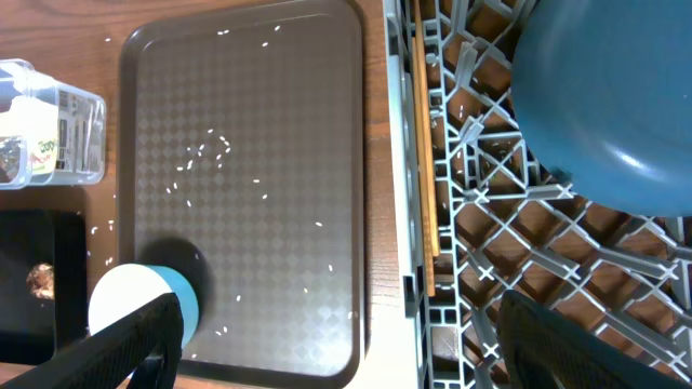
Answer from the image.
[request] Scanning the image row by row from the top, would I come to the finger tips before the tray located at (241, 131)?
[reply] No.
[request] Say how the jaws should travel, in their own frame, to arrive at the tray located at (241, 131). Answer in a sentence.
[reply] Shift 4.5 inches to the left, 1.1 inches down and 12.3 inches forward.
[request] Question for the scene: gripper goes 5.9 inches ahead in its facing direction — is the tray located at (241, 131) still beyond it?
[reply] yes
